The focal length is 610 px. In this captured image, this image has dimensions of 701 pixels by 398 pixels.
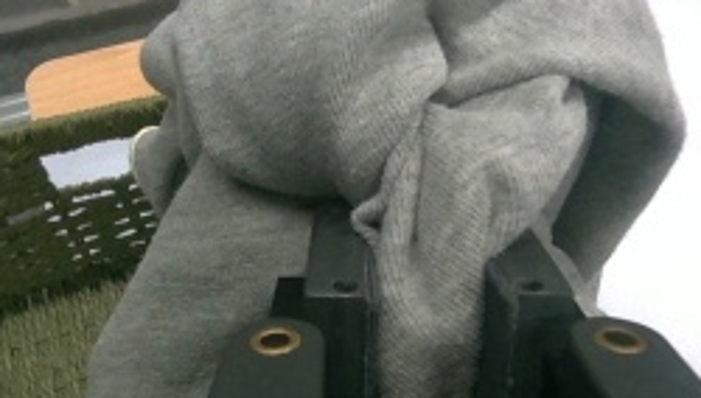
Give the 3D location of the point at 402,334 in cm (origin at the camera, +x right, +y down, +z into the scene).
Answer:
(0.7, 1.9, 8.3)

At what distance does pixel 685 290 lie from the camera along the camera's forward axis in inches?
14.29

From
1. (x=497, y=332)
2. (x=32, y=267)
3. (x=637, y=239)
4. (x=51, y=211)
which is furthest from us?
(x=637, y=239)

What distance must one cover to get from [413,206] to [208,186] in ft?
0.115

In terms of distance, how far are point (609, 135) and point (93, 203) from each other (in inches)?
10.28

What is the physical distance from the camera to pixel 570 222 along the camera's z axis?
122 mm

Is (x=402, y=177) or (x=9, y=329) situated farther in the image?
(x=9, y=329)

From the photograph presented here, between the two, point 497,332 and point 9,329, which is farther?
point 9,329

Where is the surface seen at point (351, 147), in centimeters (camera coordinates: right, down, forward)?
(0.0, -0.7, 8.7)

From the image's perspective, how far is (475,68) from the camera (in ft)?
0.286

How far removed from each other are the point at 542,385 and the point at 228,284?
0.049 m

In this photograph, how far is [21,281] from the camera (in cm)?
31.8

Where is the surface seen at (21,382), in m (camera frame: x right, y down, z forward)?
(-0.162, 0.090, 0.299)

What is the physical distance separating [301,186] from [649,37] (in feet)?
0.189

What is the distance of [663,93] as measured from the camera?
90 mm

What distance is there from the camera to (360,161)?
8.8 cm

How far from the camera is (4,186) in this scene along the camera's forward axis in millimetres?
267

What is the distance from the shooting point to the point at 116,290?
0.330 m

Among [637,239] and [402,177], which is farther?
[637,239]

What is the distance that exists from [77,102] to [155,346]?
40.0 cm

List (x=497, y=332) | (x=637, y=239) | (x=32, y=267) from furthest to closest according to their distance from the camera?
(x=637, y=239), (x=32, y=267), (x=497, y=332)

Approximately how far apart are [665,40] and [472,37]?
491 millimetres

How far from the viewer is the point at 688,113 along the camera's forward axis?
1.486 ft
